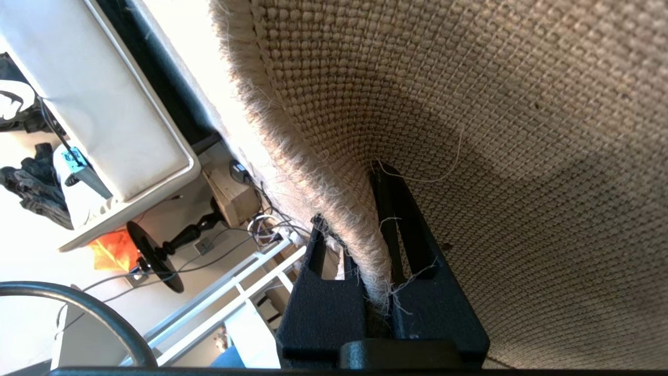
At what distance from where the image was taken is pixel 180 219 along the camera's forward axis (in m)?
1.839

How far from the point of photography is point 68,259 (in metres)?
1.623

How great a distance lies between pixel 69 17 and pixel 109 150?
44.1cm

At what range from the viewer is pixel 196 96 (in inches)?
50.58

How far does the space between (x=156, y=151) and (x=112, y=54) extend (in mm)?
349

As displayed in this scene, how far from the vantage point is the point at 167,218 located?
179.5 centimetres

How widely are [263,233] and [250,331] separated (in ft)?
1.215

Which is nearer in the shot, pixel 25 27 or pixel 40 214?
pixel 25 27

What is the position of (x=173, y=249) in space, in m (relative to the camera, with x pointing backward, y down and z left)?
(-1.703, 0.271, 0.805)

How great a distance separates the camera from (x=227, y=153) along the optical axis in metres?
1.366

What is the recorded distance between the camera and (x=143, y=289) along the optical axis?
176.7 cm

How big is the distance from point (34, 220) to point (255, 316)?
1177mm

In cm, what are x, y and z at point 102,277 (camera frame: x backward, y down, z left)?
(-169.4, 41.2, 116.0)

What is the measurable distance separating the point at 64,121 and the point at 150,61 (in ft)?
1.798

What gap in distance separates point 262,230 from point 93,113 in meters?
0.688

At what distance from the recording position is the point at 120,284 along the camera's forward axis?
1.731m

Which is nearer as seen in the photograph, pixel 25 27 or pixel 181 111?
pixel 25 27

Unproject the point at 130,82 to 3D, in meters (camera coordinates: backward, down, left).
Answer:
(-1.143, -0.384, 0.689)

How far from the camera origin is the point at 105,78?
3.635 feet

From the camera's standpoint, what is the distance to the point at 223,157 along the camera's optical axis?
4.491ft
